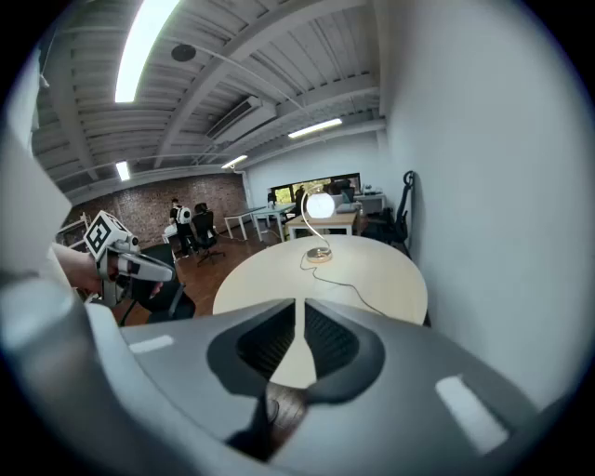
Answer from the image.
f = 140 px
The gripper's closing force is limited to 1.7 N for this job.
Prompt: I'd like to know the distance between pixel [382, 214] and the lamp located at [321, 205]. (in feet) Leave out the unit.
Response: 4.5

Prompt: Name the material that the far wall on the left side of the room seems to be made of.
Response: Reddish-brown brick

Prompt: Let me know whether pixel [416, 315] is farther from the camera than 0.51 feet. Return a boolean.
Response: true

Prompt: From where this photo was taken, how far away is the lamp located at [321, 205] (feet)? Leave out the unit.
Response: 2.1

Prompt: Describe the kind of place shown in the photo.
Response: It is an indoor office or workshop space with tables, chairs and ceiling lights.

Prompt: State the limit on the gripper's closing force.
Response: 1.7 N

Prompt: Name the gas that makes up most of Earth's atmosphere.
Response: Nitrogen

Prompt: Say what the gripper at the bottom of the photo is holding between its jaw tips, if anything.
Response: The gripper doesn't appear to be holding anything between its jaw tips.

